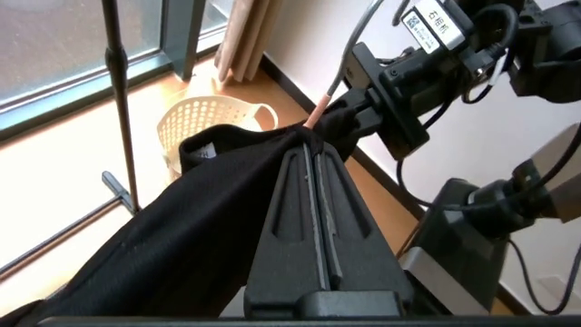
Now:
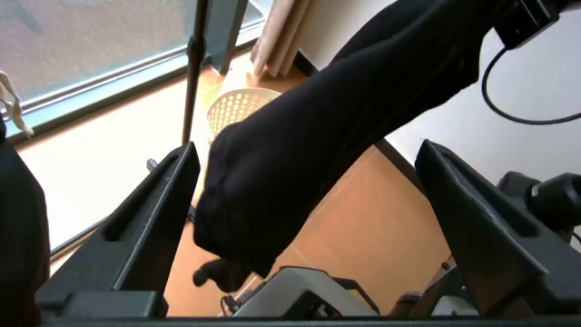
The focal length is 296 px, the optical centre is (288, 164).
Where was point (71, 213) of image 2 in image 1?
[14, 233]
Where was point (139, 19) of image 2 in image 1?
[88, 26]
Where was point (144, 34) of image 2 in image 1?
[96, 41]
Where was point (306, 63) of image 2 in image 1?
[273, 67]
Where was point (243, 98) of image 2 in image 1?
[201, 106]
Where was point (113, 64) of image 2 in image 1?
[62, 73]
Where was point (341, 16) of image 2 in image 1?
[304, 20]
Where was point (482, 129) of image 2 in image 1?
[444, 130]
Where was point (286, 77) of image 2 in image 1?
[252, 82]
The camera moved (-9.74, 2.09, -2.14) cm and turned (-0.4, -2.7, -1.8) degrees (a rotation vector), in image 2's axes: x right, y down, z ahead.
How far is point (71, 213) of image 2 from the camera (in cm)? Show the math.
Same point in image 1: (14, 233)
Lens distortion: small
With the camera's turn undone = (14, 233) rotated by (0.4, 2.7, 1.8) degrees = (37, 220)
Disparity in x = 37 − 71 = -34 px
Pixels from centre = 37 − 288 = -251 px
Depth = (focal length × move right − pixels from centre × move ahead) / disparity = (296 × (-9.74) − (-251) × (-2.14)) / (-34) = (-2883.04 − 537.14) / (-34) = -3420.18 / (-34) = 100.6 cm
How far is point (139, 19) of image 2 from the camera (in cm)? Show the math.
Same point in image 1: (88, 26)
Lens distortion: small
With the camera's turn undone = (88, 26) rotated by (0.4, 2.7, 1.8) degrees = (111, 22)
Disparity in x = 111 − 139 = -28 px
Pixels from centre = 111 − 288 = -177 px
Depth = (focal length × move right − pixels from centre × move ahead) / disparity = (296 × (-9.74) − (-177) × (-2.14)) / (-28) = (-2883.04 − 378.78) / (-28) = -3261.82 / (-28) = 116.5 cm
